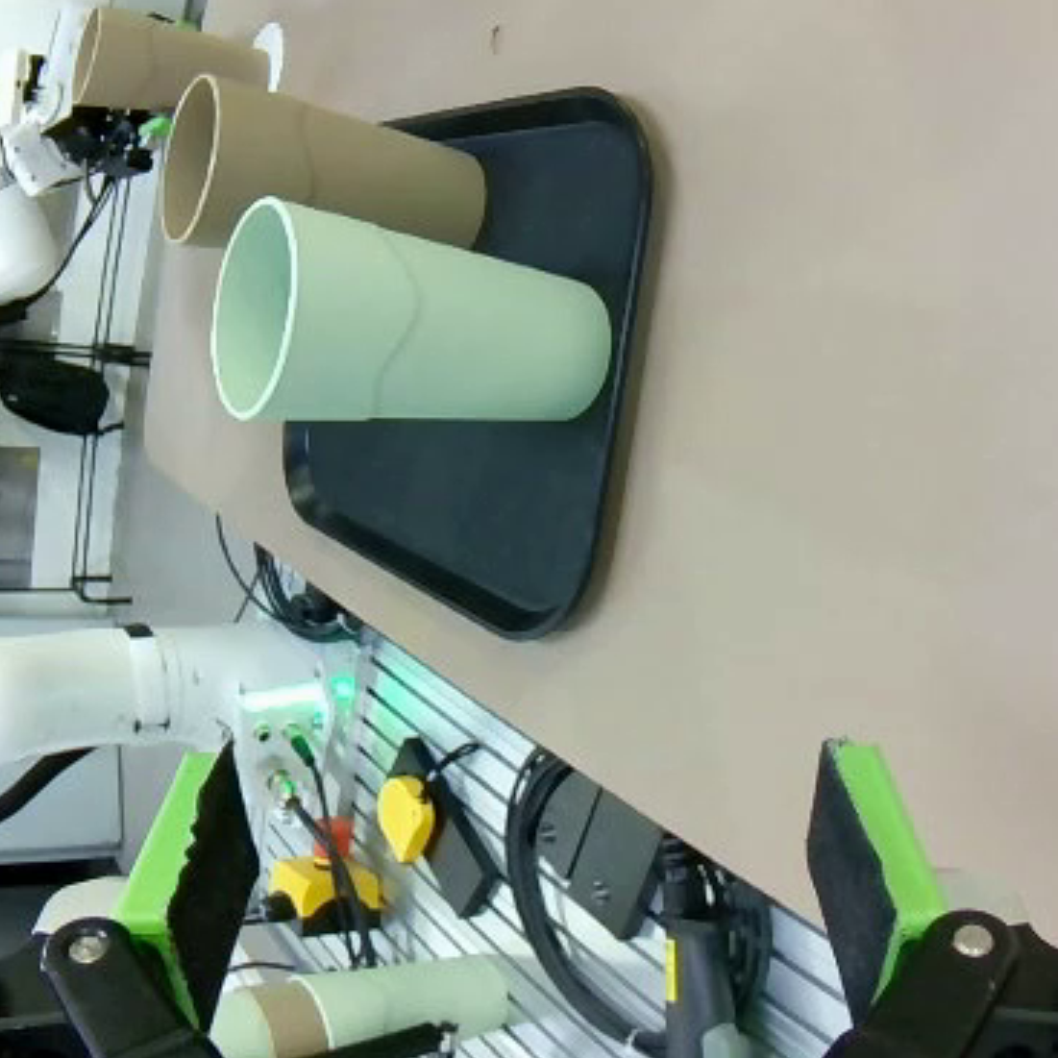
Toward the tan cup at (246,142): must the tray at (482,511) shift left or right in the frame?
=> Left
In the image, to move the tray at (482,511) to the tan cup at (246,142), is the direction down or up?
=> Up
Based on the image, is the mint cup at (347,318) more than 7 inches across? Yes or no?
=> No
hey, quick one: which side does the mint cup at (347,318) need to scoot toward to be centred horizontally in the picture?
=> Right
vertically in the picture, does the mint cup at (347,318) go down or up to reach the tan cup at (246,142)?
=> Up
